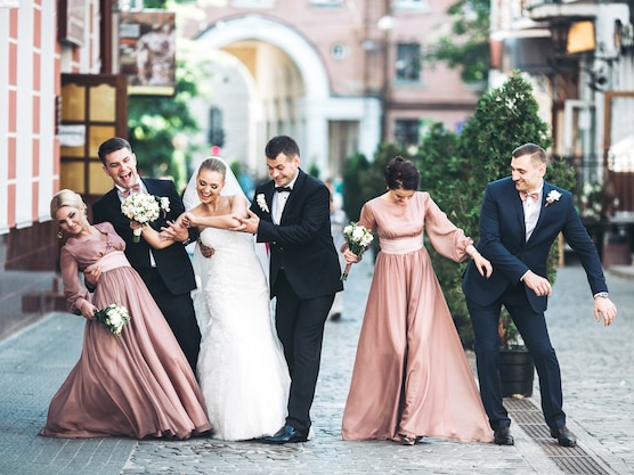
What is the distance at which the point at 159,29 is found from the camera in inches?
1006

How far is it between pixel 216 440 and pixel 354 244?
58.5 inches

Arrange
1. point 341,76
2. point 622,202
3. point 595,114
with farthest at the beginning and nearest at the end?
point 341,76 > point 595,114 > point 622,202

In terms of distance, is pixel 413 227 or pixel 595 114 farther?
pixel 595 114

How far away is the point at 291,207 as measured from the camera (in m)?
10.2

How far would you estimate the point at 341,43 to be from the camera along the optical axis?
62940 millimetres

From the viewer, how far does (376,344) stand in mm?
10267

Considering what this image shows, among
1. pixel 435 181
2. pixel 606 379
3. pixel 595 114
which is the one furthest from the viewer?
pixel 595 114

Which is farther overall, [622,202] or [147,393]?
[622,202]

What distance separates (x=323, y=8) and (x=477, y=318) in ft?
173

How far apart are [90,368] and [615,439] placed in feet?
10.9

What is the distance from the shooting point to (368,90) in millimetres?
63131

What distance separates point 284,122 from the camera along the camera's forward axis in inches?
2800

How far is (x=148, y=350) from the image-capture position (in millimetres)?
10067

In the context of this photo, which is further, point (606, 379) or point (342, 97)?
point (342, 97)

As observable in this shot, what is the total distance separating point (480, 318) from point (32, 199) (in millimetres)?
8743

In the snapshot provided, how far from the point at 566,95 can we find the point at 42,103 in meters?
20.9

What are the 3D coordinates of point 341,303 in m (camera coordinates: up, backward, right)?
(-0.77, -18.99, 0.28)

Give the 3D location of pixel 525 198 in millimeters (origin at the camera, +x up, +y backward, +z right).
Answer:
(240, -10144, 1291)

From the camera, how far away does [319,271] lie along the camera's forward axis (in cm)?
1026

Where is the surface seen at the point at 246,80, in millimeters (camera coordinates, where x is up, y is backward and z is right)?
(7537, -78303, -3359)

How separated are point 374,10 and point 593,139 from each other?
29525mm

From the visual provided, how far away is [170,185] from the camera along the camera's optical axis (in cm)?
1061
